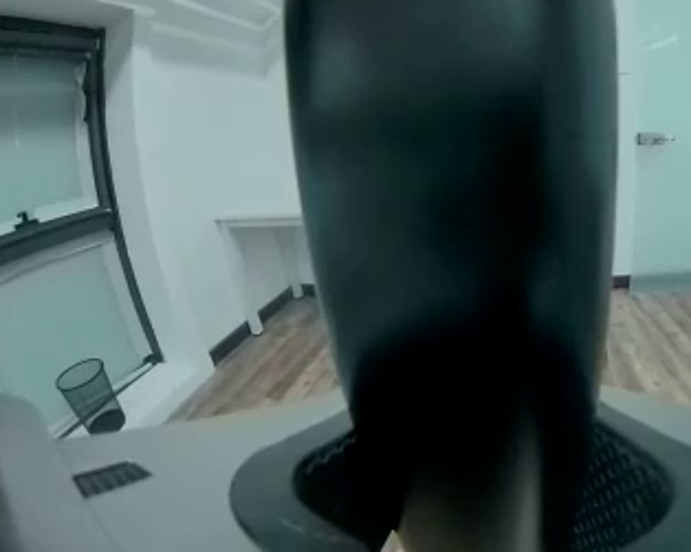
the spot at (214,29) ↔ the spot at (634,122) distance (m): 2.55
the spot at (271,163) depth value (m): 2.33
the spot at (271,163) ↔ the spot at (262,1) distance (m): 1.06
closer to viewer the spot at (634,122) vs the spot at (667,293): spot at (634,122)
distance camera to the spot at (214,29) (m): 1.75
